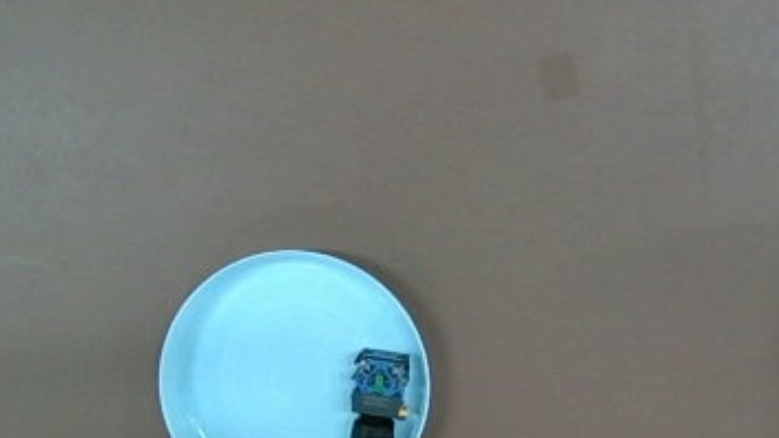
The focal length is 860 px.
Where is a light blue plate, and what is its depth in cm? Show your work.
Pixel: (264, 343)
Endpoints: (160, 383), (428, 383)
Size in the image = 428 - 160 = 268 px
True size: about 18.3 cm
Depth = focal length * true size / size in the image = 860 * 18.3 / 268 = 58.7 cm
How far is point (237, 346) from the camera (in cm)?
59.4
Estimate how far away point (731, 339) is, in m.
0.590
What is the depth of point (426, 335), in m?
0.593
